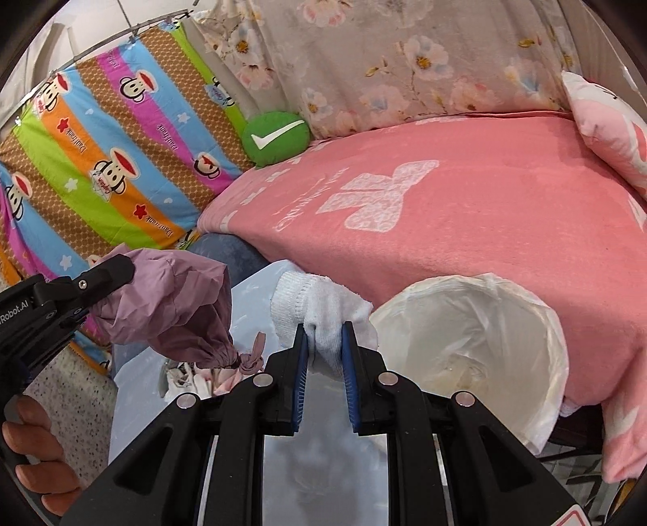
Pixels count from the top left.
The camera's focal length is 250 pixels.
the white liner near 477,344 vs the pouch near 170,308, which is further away white liner
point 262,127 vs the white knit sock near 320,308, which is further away point 262,127
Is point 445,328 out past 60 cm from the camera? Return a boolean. false
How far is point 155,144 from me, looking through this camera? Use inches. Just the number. 31.1
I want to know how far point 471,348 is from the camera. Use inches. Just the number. 14.5
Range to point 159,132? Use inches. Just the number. 31.2
